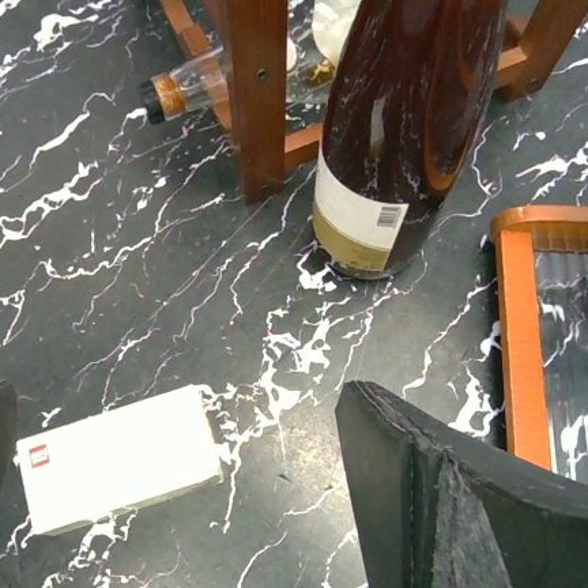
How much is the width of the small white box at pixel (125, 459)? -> 0.056 metres
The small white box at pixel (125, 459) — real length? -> 0.112 metres
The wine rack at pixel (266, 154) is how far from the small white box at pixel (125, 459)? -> 0.206 metres
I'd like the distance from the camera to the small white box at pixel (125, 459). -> 0.337 metres
